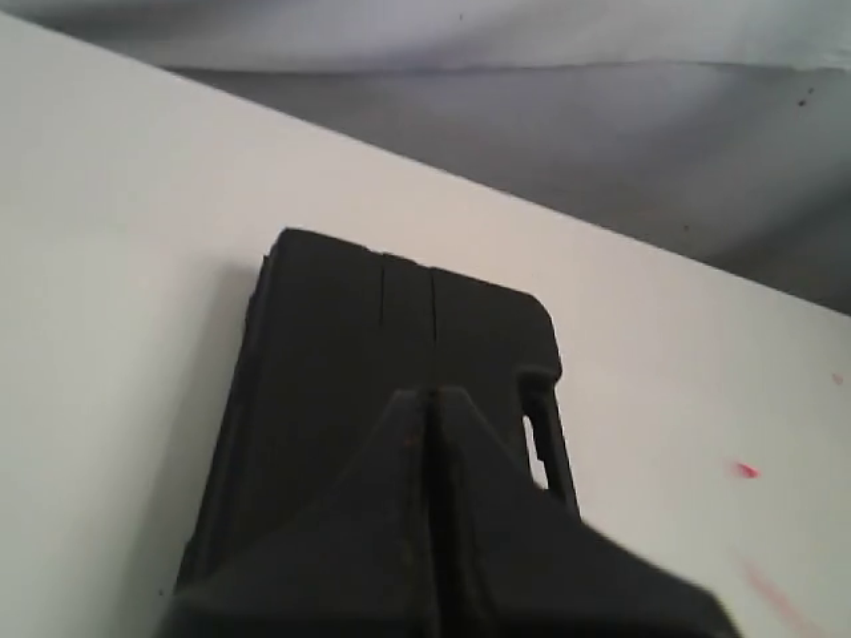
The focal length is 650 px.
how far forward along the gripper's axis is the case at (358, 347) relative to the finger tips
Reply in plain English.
Depth-wise, along the approach, the case at (358, 347) lies in front of the fingers by 9.7 inches.

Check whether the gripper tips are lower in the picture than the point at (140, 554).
No.

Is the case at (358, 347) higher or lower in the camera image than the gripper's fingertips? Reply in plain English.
The case at (358, 347) is higher in the camera image.

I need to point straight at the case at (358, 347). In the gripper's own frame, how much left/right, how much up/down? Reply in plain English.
To line the gripper up with the case at (358, 347) in its own frame, it should move 1.6 inches left and 3.7 inches down.

